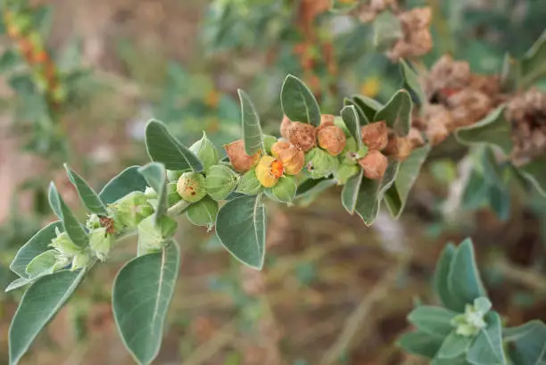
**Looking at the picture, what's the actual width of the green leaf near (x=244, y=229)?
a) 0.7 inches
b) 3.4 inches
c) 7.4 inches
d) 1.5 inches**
a

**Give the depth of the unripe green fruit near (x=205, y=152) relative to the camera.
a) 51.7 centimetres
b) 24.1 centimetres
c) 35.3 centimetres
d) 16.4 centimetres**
c

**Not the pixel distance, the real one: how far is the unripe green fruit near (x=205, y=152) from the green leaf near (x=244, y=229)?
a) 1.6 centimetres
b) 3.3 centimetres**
b

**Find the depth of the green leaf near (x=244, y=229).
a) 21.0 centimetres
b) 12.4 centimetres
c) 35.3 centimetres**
c

